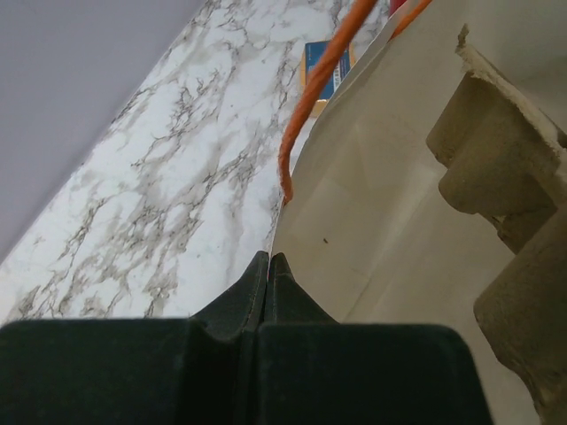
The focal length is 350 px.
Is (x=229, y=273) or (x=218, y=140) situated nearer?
(x=229, y=273)

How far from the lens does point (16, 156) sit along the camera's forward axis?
0.45m

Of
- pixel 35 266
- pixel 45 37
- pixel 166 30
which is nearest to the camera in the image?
pixel 45 37

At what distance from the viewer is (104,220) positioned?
48.6 cm

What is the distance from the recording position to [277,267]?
0.398 feet

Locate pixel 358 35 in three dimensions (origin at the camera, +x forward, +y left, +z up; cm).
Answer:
(52.1, -11.0, 27.4)

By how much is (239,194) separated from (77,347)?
0.44 m

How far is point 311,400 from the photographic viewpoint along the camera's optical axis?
30 mm

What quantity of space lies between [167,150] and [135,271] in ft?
0.59

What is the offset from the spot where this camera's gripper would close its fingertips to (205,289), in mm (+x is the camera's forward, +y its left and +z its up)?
(280, 94, -72)

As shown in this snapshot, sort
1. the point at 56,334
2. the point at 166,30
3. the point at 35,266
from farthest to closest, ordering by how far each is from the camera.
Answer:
1. the point at 166,30
2. the point at 35,266
3. the point at 56,334

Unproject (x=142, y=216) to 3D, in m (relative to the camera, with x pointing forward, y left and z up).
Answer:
(0.478, 0.199, 0.000)

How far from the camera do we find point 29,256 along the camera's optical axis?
487 millimetres

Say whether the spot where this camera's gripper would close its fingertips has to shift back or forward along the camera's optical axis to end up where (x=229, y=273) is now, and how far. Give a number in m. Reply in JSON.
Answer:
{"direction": "forward", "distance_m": 0.282}

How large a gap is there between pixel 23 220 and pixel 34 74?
20.9cm

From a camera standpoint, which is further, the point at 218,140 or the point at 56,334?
the point at 218,140

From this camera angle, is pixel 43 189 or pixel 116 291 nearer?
pixel 116 291

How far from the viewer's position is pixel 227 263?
43.6 cm

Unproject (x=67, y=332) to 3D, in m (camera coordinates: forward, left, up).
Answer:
(0.034, 0.021, -0.011)

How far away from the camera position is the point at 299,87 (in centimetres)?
50.7

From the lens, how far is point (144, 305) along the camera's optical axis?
1.427 ft

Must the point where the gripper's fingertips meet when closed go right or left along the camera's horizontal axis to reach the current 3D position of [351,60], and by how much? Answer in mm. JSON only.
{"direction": "right", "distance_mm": 95}

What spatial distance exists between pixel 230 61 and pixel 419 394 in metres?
0.59

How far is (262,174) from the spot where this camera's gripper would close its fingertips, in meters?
0.33

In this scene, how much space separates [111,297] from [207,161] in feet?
0.72

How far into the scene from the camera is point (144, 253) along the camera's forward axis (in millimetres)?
459

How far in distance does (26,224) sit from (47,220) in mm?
34
